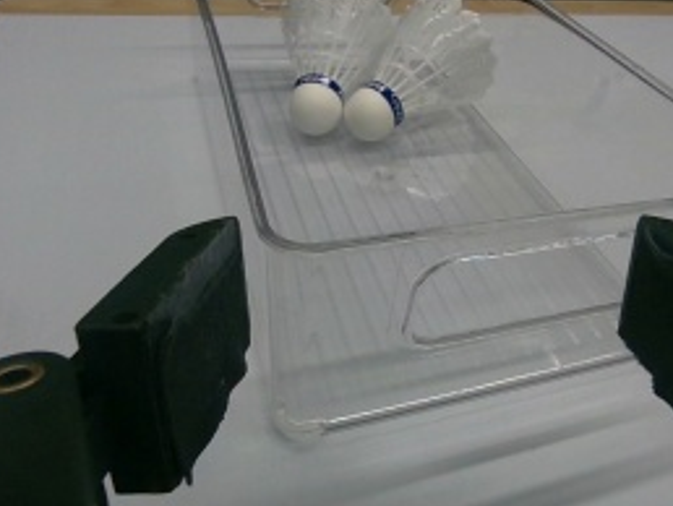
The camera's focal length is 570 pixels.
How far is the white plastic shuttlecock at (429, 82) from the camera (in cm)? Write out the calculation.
True size ≈ 4.8 cm
Edges: (385, 53), (461, 103)
Size in the image = √((461 - 385)² + (103 - 53)²) = 91 px
Depth = focal length × true size / size in the image = 570 × 4.8 / 91 = 30.1 cm
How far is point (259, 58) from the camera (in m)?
0.35
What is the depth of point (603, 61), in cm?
23.5
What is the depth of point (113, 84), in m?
0.31
